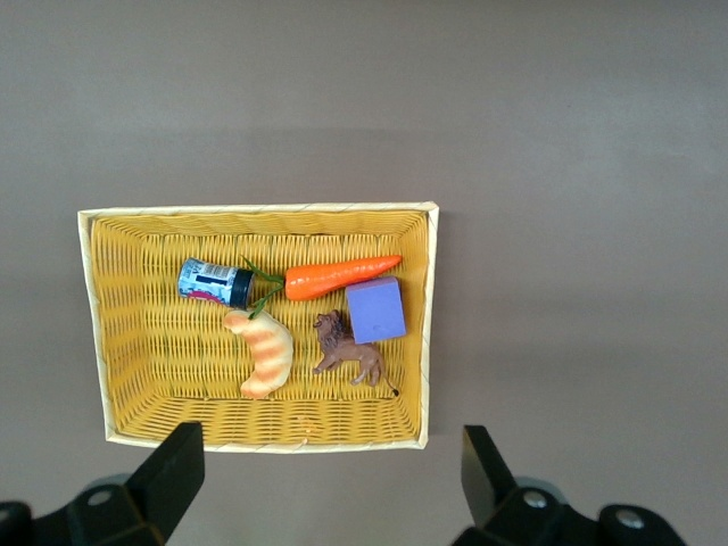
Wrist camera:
The photo places the point at (22,24) at a depth of 497 mm.
The photo places the point at (362,91) at a depth of 512 mm.
Seen from the camera, the point at (35,203) lies at a depth of 533 mm.
The point at (182,152) sits 524 mm from the camera.
The photo places the point at (292,406) at a depth of 569 mm.
In camera coordinates, the point at (637,44) has a depth of 505 mm.
The vector from the point at (423,46) to the point at (182,152) has a length of 309 mm.
